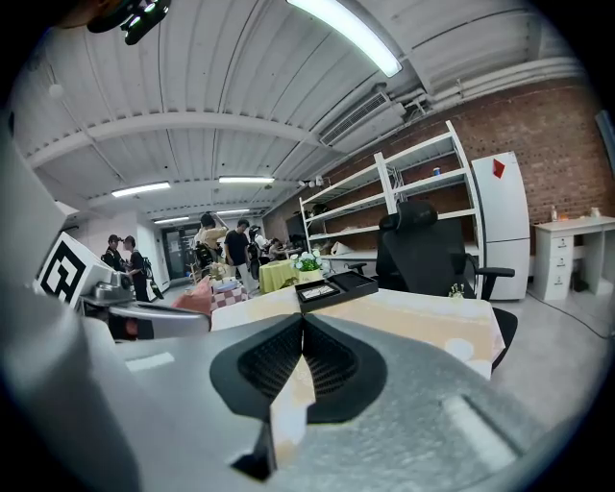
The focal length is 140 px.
the point at [316, 115] z distance from camera (metres):
1.84
the point at [319, 232] z distance from camera (metres):
3.64
the point at [272, 132] z distance from camera (metres):
1.85
the point at [418, 198] z distance from camera (metres):
1.81
the point at [426, 177] z distance from camera (metres):
1.67
the point at [360, 173] z distance from camera (metres):
1.96
measured depth of the point at [356, 219] (metres):
2.87
